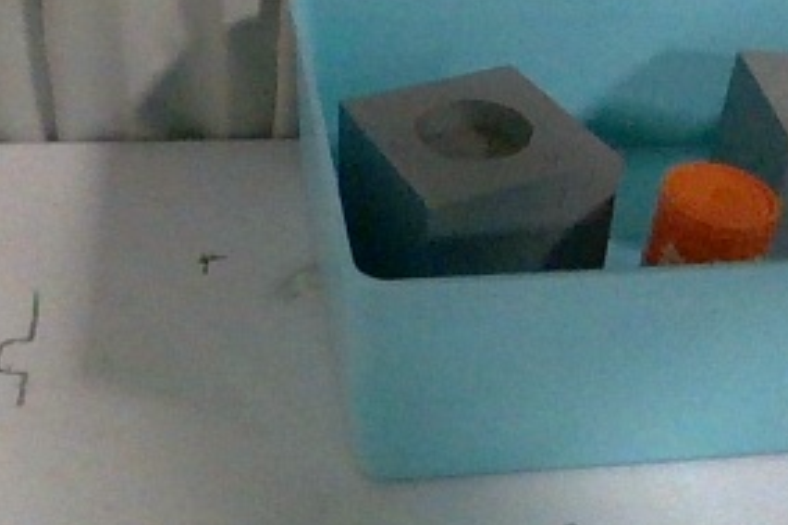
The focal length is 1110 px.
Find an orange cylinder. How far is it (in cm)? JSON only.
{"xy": [720, 209], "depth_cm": 44.1}
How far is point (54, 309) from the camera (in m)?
0.506
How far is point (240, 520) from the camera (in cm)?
40.5
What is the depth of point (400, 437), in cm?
40.4
